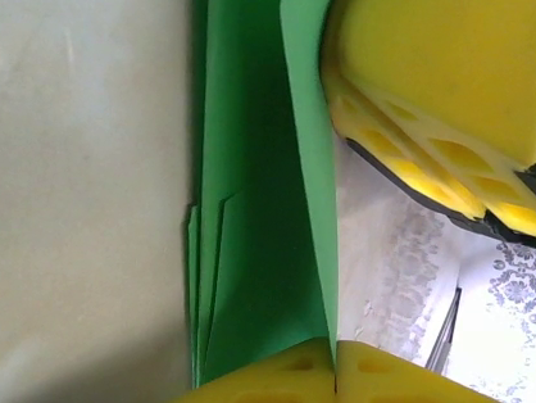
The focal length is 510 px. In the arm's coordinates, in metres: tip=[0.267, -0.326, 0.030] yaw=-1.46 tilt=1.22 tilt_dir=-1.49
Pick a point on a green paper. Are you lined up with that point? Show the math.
Green paper: at (267, 291)
Going straight down, the gripper lands at: (267, 345)
Gap right in the image ≈ 0.002 m
Gap up in the image ≈ 0.012 m
Image right, in the arm's axes = (cos(yaw), sin(yaw)) = (cos(-1.46), sin(-1.46)) = (0.111, -0.994)
Image up, in the arm's axes = (-sin(yaw), cos(yaw)) = (0.994, 0.111)
Move = gap right * image right + gap up * image up = 0.002 * (0.111, -0.994) + 0.012 * (0.994, 0.111) = (0.012, -0.001) m
Goal = tip + move = (0.267, -0.326) + (0.012, -0.001) = (0.279, -0.327) m
Length of the move = sqrt(0.012^2 + (-0.001)^2) = 0.012 m
Lined up (within 0.02 m)? 0.012 < 0.02, so yes
